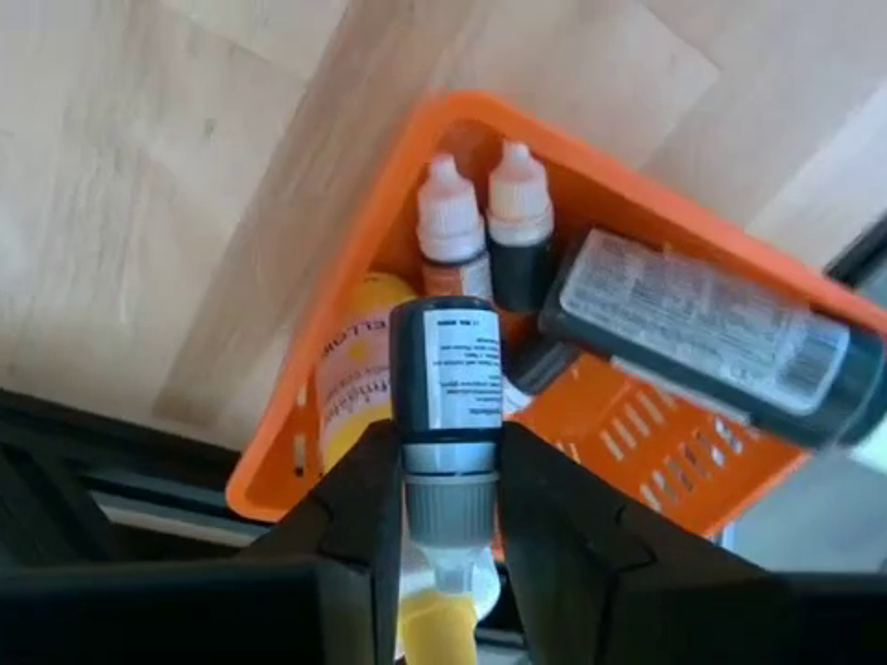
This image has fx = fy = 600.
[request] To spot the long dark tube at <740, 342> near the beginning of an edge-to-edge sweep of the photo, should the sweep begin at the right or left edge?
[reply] right
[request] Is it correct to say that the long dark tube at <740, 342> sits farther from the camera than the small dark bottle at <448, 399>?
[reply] yes
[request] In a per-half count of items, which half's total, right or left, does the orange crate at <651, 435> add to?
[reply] right
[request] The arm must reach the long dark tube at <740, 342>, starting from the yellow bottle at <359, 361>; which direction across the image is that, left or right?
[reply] right
